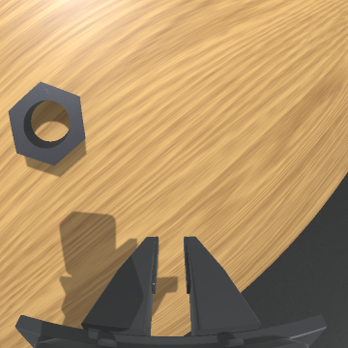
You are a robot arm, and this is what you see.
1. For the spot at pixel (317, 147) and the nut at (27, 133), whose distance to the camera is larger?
The spot at pixel (317, 147).
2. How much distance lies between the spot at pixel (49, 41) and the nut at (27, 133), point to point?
5.6 cm.
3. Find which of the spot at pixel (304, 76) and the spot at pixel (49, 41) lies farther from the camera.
The spot at pixel (304, 76).
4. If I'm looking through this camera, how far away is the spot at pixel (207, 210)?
18.6 cm.
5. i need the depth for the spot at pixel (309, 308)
35.0 cm.
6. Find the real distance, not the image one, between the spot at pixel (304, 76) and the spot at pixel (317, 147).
8.7 cm.
